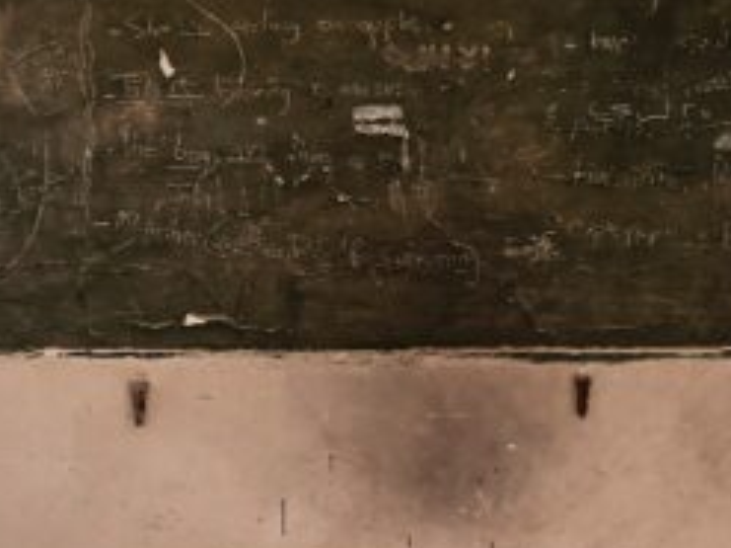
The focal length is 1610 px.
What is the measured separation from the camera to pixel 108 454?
195 inches

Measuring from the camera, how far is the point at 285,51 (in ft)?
15.9

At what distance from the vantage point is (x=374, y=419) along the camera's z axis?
194 inches

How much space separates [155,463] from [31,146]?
1.03 m

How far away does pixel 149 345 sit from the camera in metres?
4.93

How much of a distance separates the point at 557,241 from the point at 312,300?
0.77m

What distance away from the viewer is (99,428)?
16.2ft

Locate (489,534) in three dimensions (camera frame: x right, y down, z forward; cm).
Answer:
(38, 80, 496)

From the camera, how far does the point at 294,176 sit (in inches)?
192

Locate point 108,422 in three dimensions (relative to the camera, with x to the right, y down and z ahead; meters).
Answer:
(-0.78, 0.45, 4.94)

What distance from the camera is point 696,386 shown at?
4929 millimetres

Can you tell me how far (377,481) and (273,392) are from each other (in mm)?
419

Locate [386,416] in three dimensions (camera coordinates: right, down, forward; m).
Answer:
(0.06, 0.43, 4.93)

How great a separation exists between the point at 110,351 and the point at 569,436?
1.43 meters

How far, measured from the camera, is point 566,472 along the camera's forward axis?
195 inches

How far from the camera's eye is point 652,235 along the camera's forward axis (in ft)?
16.1

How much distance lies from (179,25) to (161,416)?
1.19m

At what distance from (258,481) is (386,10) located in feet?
4.88
